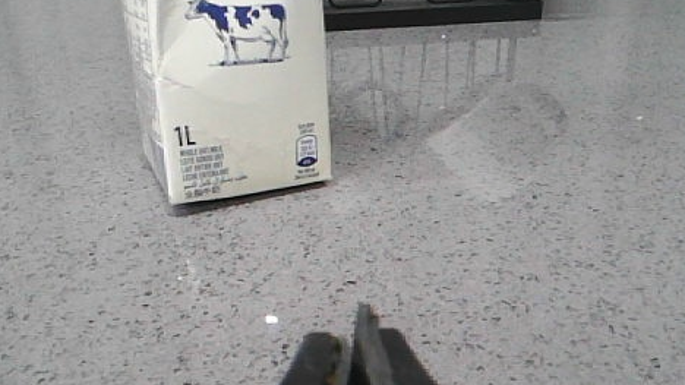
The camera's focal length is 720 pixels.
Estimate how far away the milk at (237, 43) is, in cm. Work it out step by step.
Real span ≈ 8.4 cm
Endpoints: (129, 52), (326, 37)
Span in pixels = √((326 − 129)² + (52 − 37)²) = 198 px
Distance = focal length × real span ÷ span in pixels = 720 × 8.4 ÷ 198 = 30.5 cm
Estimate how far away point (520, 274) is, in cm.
26.3
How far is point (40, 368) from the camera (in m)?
0.225
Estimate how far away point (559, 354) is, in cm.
22.2
